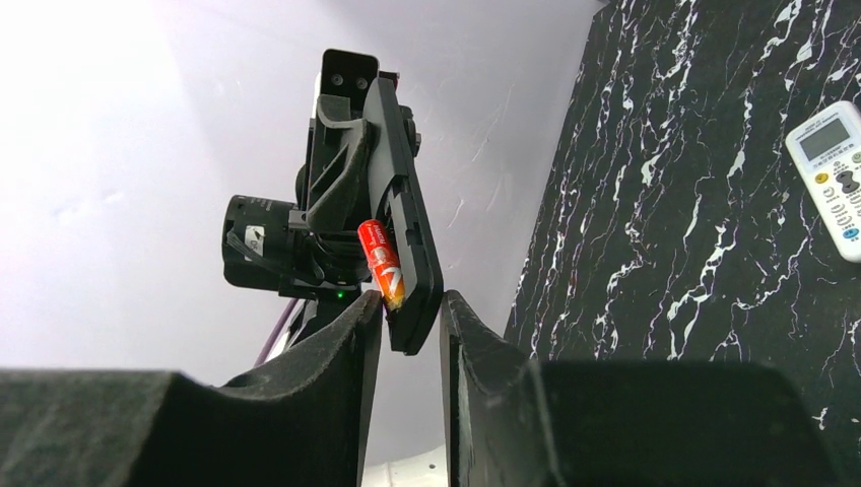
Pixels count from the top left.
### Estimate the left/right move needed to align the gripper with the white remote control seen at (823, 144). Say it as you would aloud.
Thirty-two centimetres to the right

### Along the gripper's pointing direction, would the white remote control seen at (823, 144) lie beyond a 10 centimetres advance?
Yes

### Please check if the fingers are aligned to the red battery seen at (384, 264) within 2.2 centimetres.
Yes

